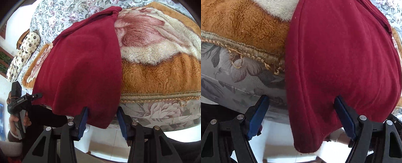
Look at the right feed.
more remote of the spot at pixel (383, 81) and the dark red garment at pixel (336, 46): spot at pixel (383, 81)
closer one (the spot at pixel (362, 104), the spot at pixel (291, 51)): spot at pixel (291, 51)
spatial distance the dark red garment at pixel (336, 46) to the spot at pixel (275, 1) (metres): 0.09
